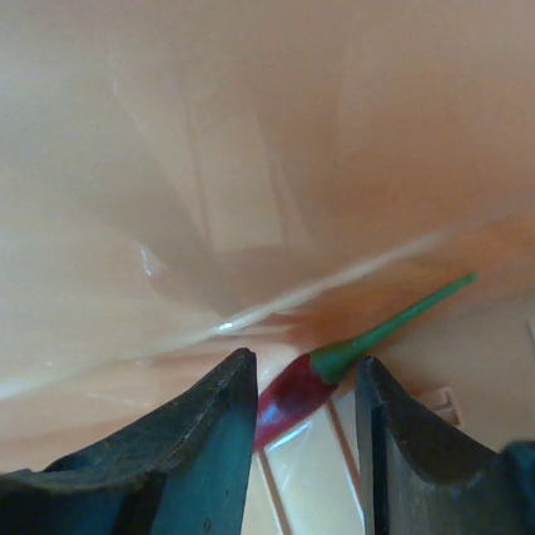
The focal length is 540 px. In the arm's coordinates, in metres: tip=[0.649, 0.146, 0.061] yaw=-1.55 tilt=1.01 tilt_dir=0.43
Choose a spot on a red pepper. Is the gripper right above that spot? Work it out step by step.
Red pepper: at (303, 385)
Spot straight below the gripper: (305, 362)
Error right in the image ~ 0.001 m
Error up in the image ~ -0.006 m
Image right, in the arm's axes = (cos(yaw), sin(yaw)) = (cos(-1.55), sin(-1.55)) = (0.021, -1.000)
Image up, in the arm's axes = (-sin(yaw), cos(yaw)) = (1.000, 0.021)
Move = error right * image right + error up * image up = 0.001 * (0.021, -1.000) + (-0.006) * (1.000, 0.021) = (-0.006, -0.001) m
New position = tip + move = (0.649, 0.146) + (-0.006, -0.001) = (0.643, 0.145) m
Distance to move = sqrt((-0.006)**2 + (-0.001)**2) = 0.006 m
Lined up (within 0.02 m)? 0.006 < 0.02, so yes
